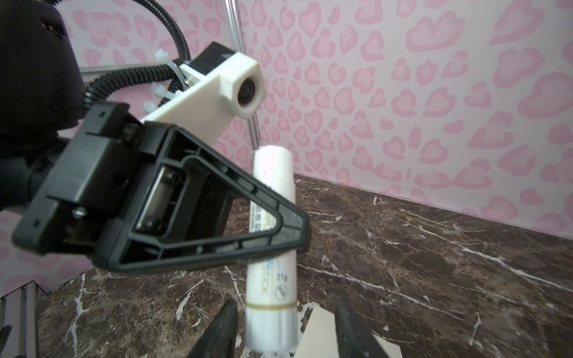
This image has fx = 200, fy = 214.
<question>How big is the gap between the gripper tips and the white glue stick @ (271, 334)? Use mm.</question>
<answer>Right now, the white glue stick @ (271, 334) is 16 millimetres from the gripper tips.</answer>
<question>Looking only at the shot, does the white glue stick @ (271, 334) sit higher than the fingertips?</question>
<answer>No.</answer>
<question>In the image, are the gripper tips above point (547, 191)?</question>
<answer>No.</answer>
